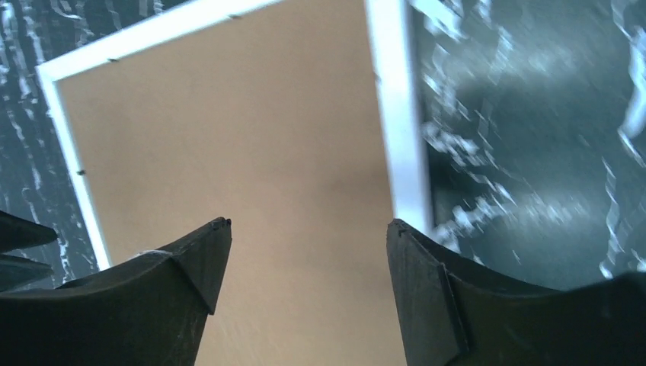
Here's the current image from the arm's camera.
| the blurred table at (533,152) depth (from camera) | 18.6 centimeters |
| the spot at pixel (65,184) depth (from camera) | 38.5 centimeters |
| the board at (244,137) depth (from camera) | 24.1 centimeters |
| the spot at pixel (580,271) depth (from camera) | 19.1 centimeters |
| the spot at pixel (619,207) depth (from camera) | 17.6 centimeters |
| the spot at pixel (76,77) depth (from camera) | 29.7 centimeters |
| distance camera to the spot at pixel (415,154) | 19.6 centimeters |
